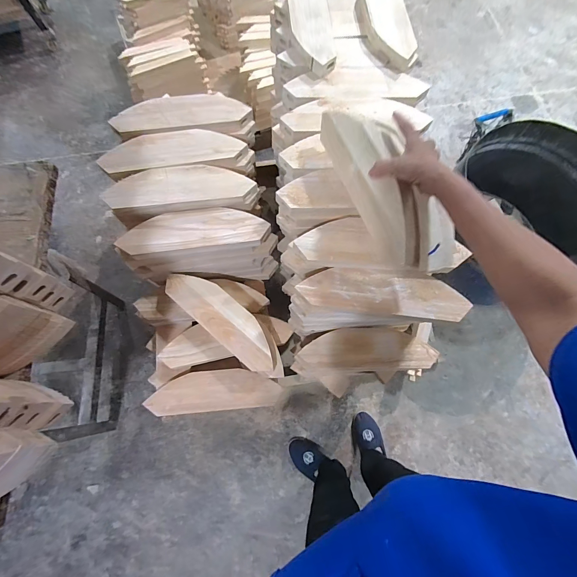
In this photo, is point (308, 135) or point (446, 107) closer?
point (308, 135)

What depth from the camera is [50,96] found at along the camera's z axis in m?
1.64

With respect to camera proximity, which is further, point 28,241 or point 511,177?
point 511,177

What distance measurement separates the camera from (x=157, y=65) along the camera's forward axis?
1.28 m

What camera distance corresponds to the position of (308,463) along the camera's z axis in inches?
41.67

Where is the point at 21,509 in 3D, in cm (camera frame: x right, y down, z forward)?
(-85.3, 70.6, 99.1)

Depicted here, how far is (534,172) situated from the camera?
46.85 inches

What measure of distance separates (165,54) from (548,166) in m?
1.58

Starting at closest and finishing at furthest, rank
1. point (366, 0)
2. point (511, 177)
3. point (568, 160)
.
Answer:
point (366, 0) → point (568, 160) → point (511, 177)

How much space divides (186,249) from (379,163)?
16.67 inches

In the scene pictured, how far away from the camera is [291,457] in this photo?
3.581 ft

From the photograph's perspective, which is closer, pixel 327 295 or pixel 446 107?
pixel 327 295

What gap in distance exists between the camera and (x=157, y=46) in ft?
4.25

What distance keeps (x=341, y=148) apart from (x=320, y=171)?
0.287ft

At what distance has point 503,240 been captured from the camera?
0.34 metres

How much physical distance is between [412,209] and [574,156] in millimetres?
1112

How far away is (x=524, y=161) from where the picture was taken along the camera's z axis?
118.6 centimetres

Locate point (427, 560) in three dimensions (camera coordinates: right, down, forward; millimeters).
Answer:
(84, 165, 188)

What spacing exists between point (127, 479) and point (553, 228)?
1.85 m

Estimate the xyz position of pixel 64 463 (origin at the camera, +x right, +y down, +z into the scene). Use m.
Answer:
(-0.763, 0.596, 1.059)

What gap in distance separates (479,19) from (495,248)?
223.4 centimetres

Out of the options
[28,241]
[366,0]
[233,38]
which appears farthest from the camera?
[233,38]

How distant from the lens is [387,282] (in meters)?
0.60
